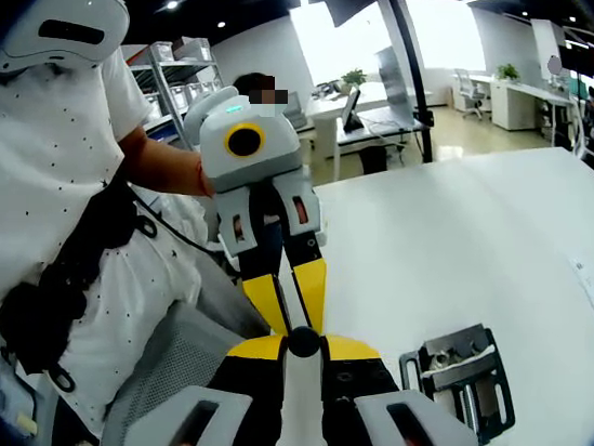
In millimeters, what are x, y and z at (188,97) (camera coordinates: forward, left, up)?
(1844, 1071, 1245)

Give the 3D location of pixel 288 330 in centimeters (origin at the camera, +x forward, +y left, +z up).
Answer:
(12.6, 0.5, -6.4)

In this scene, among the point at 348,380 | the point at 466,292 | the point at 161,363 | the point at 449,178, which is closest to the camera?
the point at 348,380

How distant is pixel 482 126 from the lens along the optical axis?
2.392 meters

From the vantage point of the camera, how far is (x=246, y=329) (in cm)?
38.9

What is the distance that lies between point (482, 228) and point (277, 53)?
4.413m

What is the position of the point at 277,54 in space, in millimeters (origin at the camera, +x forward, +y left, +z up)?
(3380, 357, 3103)

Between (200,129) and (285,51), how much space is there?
4428mm

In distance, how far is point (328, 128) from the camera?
8.390 feet

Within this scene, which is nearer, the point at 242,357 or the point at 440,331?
the point at 242,357

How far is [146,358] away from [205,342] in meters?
0.086

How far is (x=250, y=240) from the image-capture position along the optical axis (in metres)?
0.158

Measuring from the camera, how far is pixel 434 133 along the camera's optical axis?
8.318ft

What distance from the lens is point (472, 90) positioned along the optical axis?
7.912ft

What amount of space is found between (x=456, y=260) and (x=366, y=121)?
576 millimetres

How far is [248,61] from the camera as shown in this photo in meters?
3.486

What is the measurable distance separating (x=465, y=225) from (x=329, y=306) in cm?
31.3

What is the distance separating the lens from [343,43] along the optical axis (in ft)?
10.159

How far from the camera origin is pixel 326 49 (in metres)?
3.225

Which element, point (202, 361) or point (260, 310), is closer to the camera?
point (260, 310)

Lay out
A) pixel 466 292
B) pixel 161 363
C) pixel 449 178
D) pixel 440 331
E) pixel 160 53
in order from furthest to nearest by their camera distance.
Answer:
pixel 160 53, pixel 449 178, pixel 466 292, pixel 440 331, pixel 161 363

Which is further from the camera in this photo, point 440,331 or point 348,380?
point 440,331

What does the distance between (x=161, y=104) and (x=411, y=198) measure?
1934 mm
